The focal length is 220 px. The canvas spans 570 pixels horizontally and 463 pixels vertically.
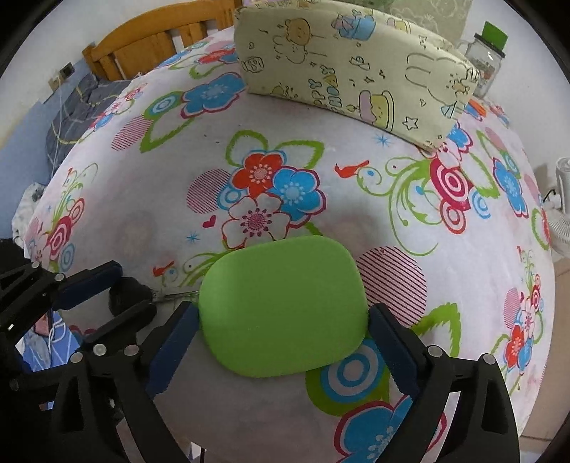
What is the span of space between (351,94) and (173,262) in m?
0.184

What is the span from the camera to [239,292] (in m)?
0.111

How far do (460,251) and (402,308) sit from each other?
0.230ft

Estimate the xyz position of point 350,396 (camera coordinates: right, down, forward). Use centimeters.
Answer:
(3.8, 8.7, 9.8)

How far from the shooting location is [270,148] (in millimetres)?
157

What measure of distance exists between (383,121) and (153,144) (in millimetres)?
211

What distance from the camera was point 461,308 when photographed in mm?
111

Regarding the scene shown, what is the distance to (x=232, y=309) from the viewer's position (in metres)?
0.108

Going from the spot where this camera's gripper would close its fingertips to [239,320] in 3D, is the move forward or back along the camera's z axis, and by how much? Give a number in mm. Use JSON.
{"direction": "back", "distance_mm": 24}

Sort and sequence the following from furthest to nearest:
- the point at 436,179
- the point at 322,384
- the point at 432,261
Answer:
the point at 436,179 > the point at 432,261 > the point at 322,384

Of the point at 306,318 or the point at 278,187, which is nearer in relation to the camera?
the point at 306,318

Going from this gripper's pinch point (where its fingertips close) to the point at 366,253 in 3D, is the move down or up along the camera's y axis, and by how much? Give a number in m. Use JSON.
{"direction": "up", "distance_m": 0.031}

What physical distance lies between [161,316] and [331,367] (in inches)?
4.16

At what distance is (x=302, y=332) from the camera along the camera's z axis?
0.103 m

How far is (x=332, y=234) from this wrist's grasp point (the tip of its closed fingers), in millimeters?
51

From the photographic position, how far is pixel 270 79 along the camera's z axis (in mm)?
159

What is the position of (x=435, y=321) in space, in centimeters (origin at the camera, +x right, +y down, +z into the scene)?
(9.8, 5.0, 11.0)

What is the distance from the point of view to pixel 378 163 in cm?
15.2

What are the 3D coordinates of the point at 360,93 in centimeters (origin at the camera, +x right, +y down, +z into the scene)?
(6.2, -12.0, 13.8)

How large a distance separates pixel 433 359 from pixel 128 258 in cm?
18.6

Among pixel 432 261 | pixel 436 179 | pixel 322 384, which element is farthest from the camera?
pixel 436 179

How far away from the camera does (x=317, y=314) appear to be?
10.6cm

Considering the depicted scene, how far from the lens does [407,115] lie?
0.439 ft

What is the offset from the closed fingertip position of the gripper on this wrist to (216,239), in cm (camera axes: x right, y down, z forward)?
(-4.3, -3.9, 0.4)

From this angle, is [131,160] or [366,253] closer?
[366,253]

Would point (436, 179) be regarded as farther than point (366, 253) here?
Yes

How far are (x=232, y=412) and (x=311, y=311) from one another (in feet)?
0.253
